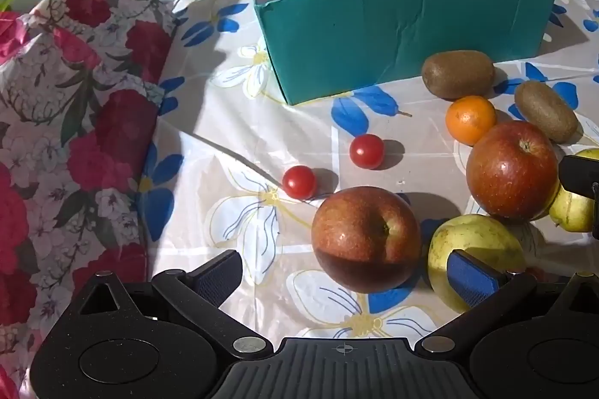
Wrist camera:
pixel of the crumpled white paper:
Not visible
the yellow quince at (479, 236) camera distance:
17 cm
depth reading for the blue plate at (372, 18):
No blue plate in this image
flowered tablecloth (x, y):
(240, 132)
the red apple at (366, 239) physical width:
6 cm
